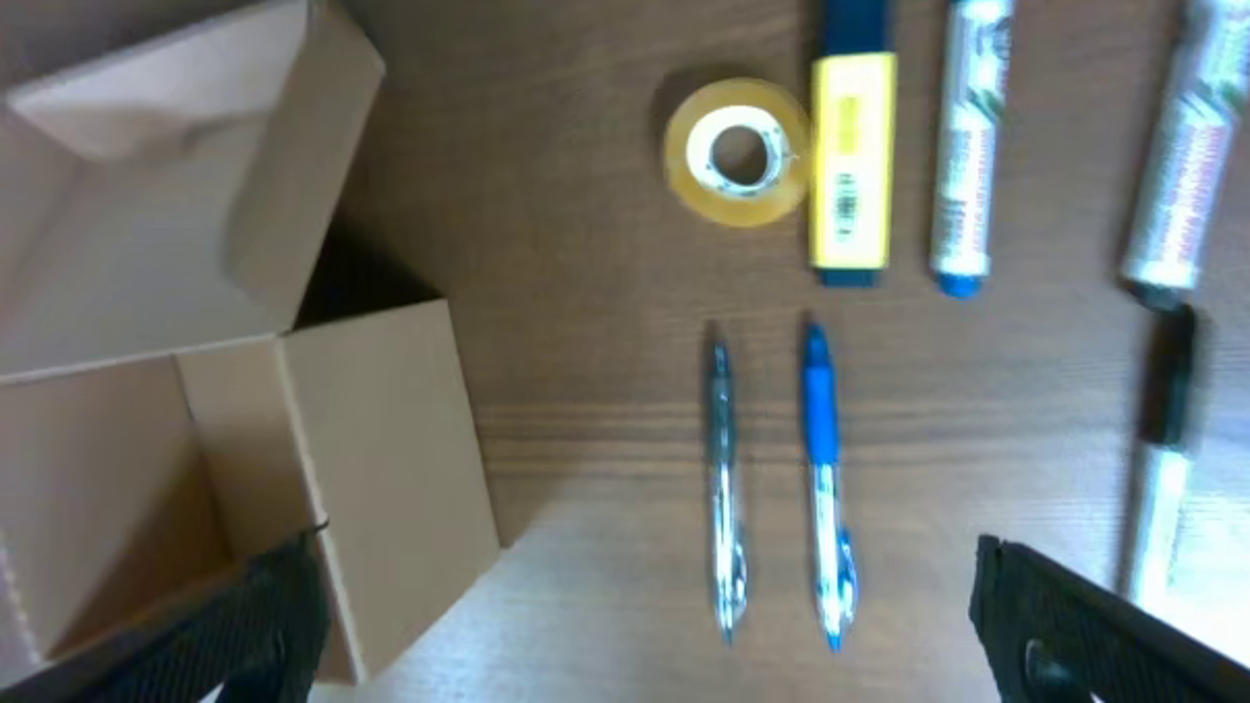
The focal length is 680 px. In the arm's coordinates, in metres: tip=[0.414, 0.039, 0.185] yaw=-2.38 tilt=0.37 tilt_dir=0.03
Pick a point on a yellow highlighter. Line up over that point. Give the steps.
Yellow highlighter: at (855, 67)
Where the gripper would land: (791, 330)
Offset right in the picture ~ 0.021 m
Offset up in the picture ~ 0.099 m
Picture right, in the arm's axes = (cos(yaw), sin(yaw)) = (cos(-2.38), sin(-2.38)) = (-0.724, -0.690)
Picture up, in the arm's axes = (-sin(yaw), cos(yaw)) = (0.690, -0.724)
Move = offset right * picture right + offset up * picture up = 0.021 * (-0.724, -0.690) + 0.099 * (0.690, -0.724) = (0.053, -0.086) m
New position = tip + move = (0.414, 0.039) + (0.053, -0.086) = (0.467, -0.047) m
Distance to move = sqrt(0.053**2 + (-0.086)**2) = 0.101 m
Lined up already (within 0.02 m)? 0.101 >= 0.02, so no
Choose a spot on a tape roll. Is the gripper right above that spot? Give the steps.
Tape roll: at (739, 102)
Where the gripper would land: (791, 330)
Offset right in the picture ~ -0.021 m
Offset up in the picture ~ 0.089 m
Picture right, in the arm's axes = (cos(yaw), sin(yaw)) = (cos(-2.38), sin(-2.38)) = (-0.724, -0.690)
Picture up, in the arm's axes = (-sin(yaw), cos(yaw)) = (0.690, -0.724)
Move = offset right * picture right + offset up * picture up = -0.021 * (-0.724, -0.690) + 0.089 * (0.690, -0.724) = (0.077, -0.050) m
New position = tip + move = (0.414, 0.039) + (0.077, -0.050) = (0.491, -0.011) m
Distance to move = sqrt(0.077**2 + (-0.050)**2) = 0.092 m
Lined up (within 0.02 m)? 0.092 >= 0.02, so no
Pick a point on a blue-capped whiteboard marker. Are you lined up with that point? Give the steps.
Blue-capped whiteboard marker: at (964, 187)
Where the gripper would land: (791, 330)
Offset right in the picture ~ 0.060 m
Offset up in the picture ~ 0.057 m
Picture right, in the arm's axes = (cos(yaw), sin(yaw)) = (cos(-2.38), sin(-2.38)) = (-0.724, -0.690)
Picture up, in the arm's axes = (-sin(yaw), cos(yaw)) = (0.690, -0.724)
Move = offset right * picture right + offset up * picture up = 0.060 * (-0.724, -0.690) + 0.057 * (0.690, -0.724) = (-0.004, -0.083) m
New position = tip + move = (0.414, 0.039) + (-0.004, -0.083) = (0.410, -0.044) m
Distance to move = sqrt((-0.004)**2 + (-0.083)**2) = 0.083 m
Lined up (within 0.02 m)? 0.083 >= 0.02, so no
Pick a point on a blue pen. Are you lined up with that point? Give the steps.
Blue pen: at (836, 571)
Where the gripper would land: (791, 330)
Offset right in the picture ~ 0.024 m
Offset up in the picture ~ -0.102 m
Picture right, in the arm's axes = (cos(yaw), sin(yaw)) = (cos(-2.38), sin(-2.38)) = (-0.724, -0.690)
Picture up, in the arm's axes = (-sin(yaw), cos(yaw)) = (0.690, -0.724)
Move = offset right * picture right + offset up * picture up = 0.024 * (-0.724, -0.690) + (-0.102) * (0.690, -0.724) = (-0.088, 0.057) m
New position = tip + move = (0.414, 0.039) + (-0.088, 0.057) = (0.326, 0.096) m
Distance to move = sqrt((-0.088)**2 + 0.057**2) = 0.105 m
Lined up (within 0.02 m)? 0.105 >= 0.02, so no
